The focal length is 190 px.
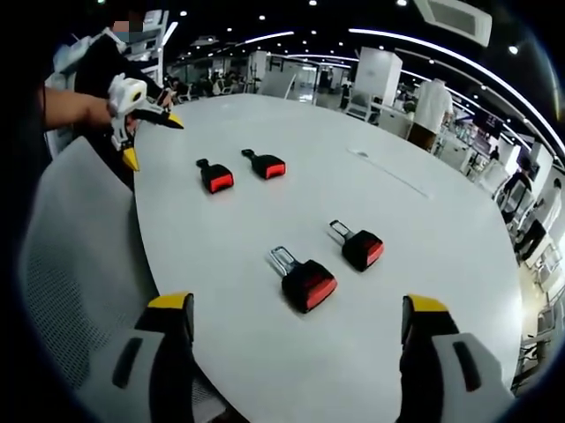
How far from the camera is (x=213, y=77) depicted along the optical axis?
13.106 feet

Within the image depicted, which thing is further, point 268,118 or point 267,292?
point 268,118

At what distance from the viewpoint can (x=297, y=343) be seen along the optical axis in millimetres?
159

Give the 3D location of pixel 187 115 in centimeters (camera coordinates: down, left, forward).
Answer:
(-58.0, 58.1, 84.3)

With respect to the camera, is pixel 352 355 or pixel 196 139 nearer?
pixel 352 355

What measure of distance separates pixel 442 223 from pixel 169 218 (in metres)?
0.567

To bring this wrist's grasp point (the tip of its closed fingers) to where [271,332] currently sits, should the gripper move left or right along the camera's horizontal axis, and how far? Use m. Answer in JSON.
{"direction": "left", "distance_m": 0.022}

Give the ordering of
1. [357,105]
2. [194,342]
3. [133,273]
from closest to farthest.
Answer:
[194,342]
[133,273]
[357,105]

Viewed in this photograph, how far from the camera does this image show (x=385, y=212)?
0.332 metres

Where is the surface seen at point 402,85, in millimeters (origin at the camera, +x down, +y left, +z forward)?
(-3587, -3096, 3449)

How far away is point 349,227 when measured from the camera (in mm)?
291

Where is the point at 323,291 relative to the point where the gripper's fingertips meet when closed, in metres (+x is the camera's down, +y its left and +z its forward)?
(0.017, -0.032, 0.057)

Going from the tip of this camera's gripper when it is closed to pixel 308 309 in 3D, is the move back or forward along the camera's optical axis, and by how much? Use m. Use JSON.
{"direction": "forward", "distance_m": 0.051}

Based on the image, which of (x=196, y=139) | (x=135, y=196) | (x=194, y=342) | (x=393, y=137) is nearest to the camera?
(x=194, y=342)

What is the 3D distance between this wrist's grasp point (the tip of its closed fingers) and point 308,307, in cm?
6.0

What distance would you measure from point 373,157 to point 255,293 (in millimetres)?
545

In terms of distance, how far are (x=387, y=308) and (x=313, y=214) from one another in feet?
0.611

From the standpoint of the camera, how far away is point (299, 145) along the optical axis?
527mm

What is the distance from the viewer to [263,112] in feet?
2.870

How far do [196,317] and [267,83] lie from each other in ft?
6.731

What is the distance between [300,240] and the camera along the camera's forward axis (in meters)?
0.263

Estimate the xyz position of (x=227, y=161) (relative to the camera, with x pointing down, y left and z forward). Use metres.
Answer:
(-0.130, 0.148, 0.419)

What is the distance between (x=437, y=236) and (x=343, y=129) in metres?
0.626

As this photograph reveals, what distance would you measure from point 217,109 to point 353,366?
3.969ft

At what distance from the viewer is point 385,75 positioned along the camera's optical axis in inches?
128.26

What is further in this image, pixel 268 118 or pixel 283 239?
pixel 268 118

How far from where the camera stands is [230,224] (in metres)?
0.272
